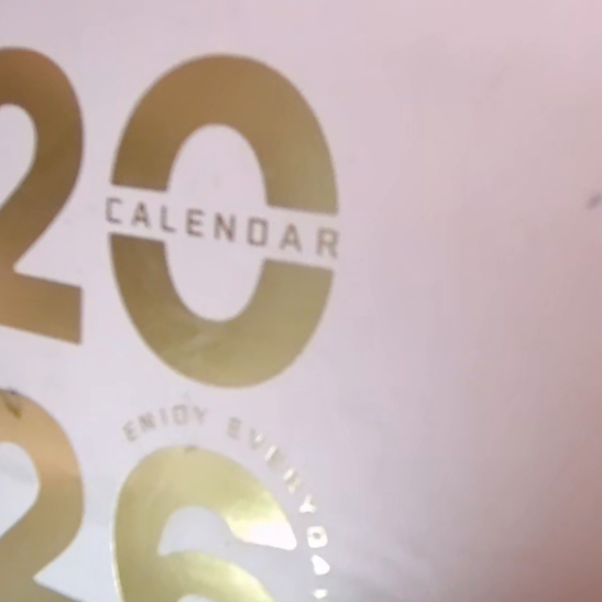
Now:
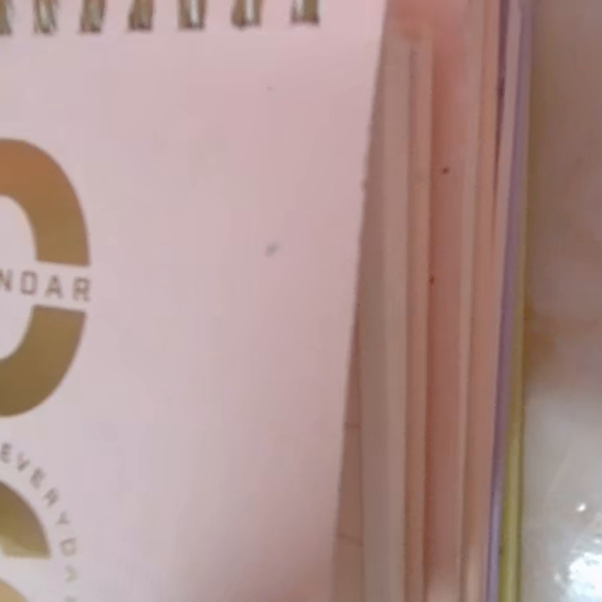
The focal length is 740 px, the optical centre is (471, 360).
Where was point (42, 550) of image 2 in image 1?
moved
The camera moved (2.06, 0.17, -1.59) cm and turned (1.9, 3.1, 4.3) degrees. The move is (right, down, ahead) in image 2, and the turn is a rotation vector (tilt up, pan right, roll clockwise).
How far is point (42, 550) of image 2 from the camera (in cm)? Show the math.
In image 1: it moved, so can't triangulate
Depth by eye ~ 10.3 cm
